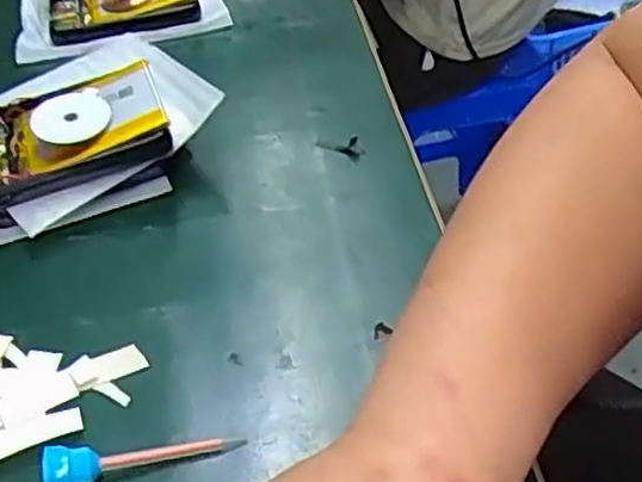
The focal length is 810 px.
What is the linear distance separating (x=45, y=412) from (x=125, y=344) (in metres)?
0.05

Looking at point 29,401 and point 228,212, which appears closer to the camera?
point 29,401

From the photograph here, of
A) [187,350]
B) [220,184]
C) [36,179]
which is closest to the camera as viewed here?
[187,350]

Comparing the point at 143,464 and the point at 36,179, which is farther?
the point at 36,179

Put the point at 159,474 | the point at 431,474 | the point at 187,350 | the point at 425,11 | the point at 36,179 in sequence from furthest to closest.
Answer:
the point at 425,11 > the point at 36,179 > the point at 187,350 > the point at 159,474 > the point at 431,474

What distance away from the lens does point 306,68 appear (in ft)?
1.77

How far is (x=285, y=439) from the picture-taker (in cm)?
32.3

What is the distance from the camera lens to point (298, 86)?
1.712 ft

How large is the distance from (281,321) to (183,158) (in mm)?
142

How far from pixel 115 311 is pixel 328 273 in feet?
0.34

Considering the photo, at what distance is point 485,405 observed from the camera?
0.815 feet

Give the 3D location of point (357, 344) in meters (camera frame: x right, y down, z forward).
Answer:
(0.016, 0.046, 0.357)

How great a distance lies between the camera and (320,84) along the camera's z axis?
0.52 m

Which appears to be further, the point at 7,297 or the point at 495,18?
the point at 495,18

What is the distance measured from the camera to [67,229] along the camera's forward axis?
1.369 feet

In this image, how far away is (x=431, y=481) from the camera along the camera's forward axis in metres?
0.23

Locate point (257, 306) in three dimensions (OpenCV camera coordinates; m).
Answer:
(-0.030, 0.030, 0.376)

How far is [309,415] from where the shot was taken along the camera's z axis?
33.0cm

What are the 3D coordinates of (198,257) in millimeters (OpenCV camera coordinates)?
(-61, 8, 401)

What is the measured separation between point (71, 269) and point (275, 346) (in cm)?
11.6

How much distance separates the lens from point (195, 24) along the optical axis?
0.57 meters

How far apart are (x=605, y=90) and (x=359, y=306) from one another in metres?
0.14

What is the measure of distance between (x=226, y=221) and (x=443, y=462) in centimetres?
22.1
